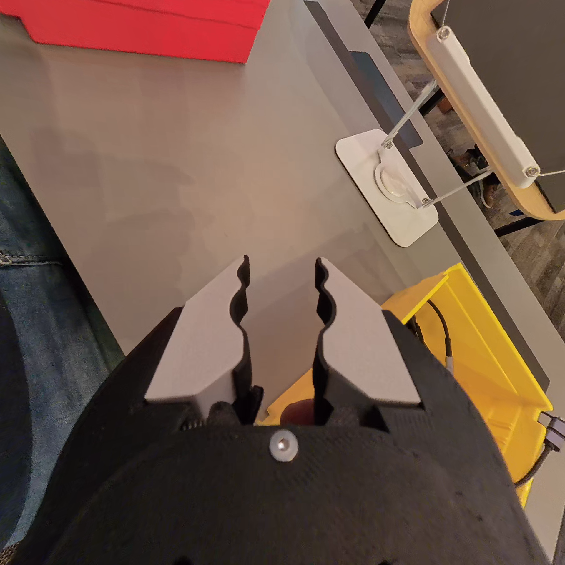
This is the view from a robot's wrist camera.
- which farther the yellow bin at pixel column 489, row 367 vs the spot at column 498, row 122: the yellow bin at pixel column 489, row 367
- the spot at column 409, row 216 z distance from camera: 448 millimetres
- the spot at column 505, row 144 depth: 277 millimetres
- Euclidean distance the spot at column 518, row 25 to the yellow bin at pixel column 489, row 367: 409 millimetres
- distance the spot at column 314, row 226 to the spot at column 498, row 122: 239 millimetres
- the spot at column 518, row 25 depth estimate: 267 millimetres
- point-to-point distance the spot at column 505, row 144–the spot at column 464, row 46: 126 millimetres
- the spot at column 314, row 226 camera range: 355 millimetres
